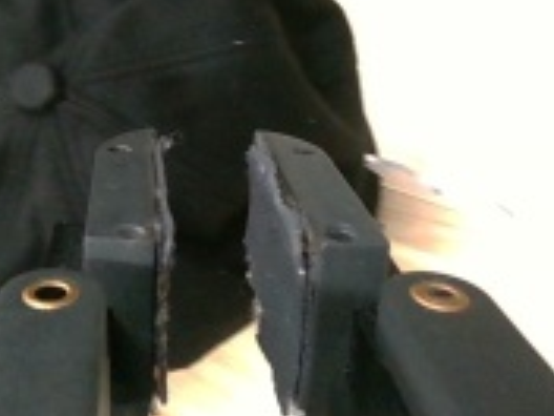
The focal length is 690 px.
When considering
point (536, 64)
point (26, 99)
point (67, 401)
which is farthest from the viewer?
point (536, 64)

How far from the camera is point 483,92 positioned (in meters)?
0.409

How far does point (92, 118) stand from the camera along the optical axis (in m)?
0.237

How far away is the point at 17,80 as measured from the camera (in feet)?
0.767

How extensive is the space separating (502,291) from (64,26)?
10.11 inches

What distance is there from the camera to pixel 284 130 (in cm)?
26.3

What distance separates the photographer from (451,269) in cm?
39.4

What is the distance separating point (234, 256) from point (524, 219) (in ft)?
0.585

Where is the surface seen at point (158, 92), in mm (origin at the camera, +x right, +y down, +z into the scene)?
(-42, -41, 241)

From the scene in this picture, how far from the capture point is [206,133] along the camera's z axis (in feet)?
0.819

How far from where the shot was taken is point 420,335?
0.070 metres

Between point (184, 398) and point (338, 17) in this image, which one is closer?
point (338, 17)

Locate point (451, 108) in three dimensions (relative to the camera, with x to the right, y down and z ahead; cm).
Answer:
(9.8, -5.8, 41.6)

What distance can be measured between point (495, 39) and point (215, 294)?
0.238 m

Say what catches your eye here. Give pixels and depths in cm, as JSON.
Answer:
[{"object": "cap", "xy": [108, 83], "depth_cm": 23.7}]

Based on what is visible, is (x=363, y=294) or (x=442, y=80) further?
(x=442, y=80)

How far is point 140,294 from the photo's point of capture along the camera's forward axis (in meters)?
0.077
